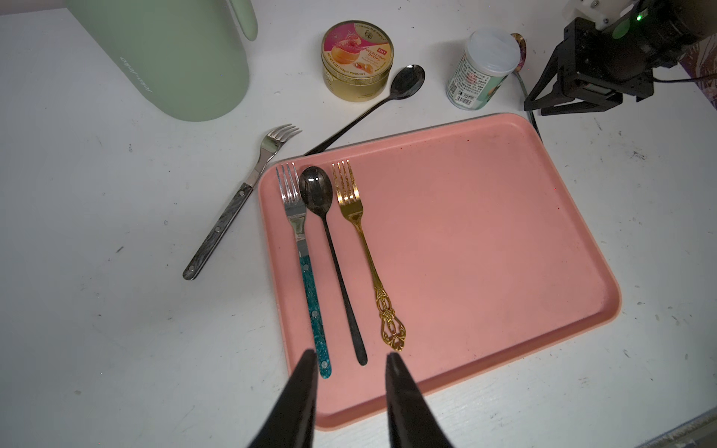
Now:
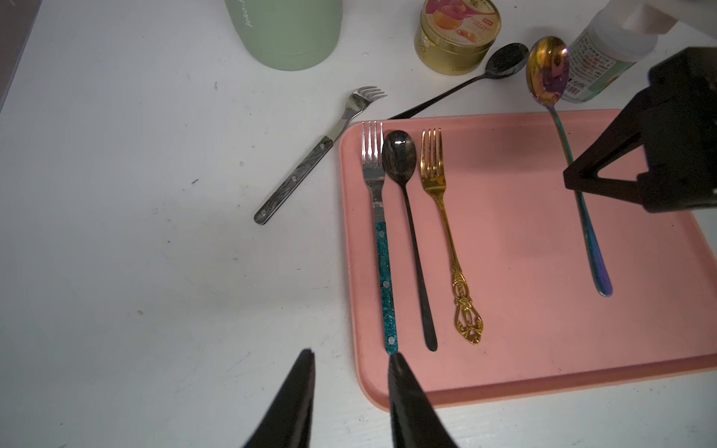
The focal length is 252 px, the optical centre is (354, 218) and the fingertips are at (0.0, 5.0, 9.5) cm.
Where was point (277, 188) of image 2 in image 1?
[203, 242]
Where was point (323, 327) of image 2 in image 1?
[262, 365]
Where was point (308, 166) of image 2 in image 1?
[230, 215]
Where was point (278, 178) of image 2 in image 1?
[203, 232]
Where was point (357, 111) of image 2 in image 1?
[273, 153]
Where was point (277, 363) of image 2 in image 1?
[222, 409]
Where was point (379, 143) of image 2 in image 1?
[296, 182]
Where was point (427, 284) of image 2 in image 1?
[353, 305]
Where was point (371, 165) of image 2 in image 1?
[290, 204]
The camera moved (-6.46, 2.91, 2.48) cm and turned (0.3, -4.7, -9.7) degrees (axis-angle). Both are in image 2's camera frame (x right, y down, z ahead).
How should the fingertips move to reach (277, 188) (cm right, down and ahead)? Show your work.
Same point in image 1: (203, 242)
Lens distortion: small
Corrected for the turn = (203, 242) rotated by (-0.3, 4.7, 9.7) degrees = (228, 219)
Parallax in x = 228 - 277 = -49 px
Pixels from centre = 228 - 354 = -126 px
Depth = (focal length * move right - pixels from centre * move ahead) / parallax = (252 * (-6.46) - (-126) * 2.48) / (-49) = (-1627.92 - (-312.48)) / (-49) = -1315.44 / (-49) = 26.8 cm
Right of the camera: about -8.2 cm
Down from the camera: about -3.0 cm
Offset = (right, down, depth) - fingertips = (-8.2, -3.0, 26.8) - (0.0, 5.0, 9.5) = (-8.2, -8.0, 17.3) cm
Between the fingers? no
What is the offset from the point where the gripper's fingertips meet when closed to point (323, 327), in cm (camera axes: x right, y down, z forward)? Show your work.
Same point in image 1: (262, 365)
Lens distortion: small
Corrected for the turn = (262, 365) rotated by (-0.3, 4.7, 9.7) degrees = (262, 347)
Parallax in x = 262 - 323 = -61 px
Pixels from centre = 262 - 354 = -92 px
Depth = (focal length * move right - pixels from centre * move ahead) / parallax = (252 * (-6.46) - (-92) * 2.48) / (-61) = (-1627.92 - (-228.16)) / (-61) = -1399.76 / (-61) = 22.9 cm
Right of the camera: about -2.8 cm
Down from the camera: about 9.3 cm
Offset = (right, down, depth) - fingertips = (-2.8, 9.3, 22.9) - (0.0, 5.0, 9.5) = (-2.8, 4.3, 13.4) cm
Between the fingers? no
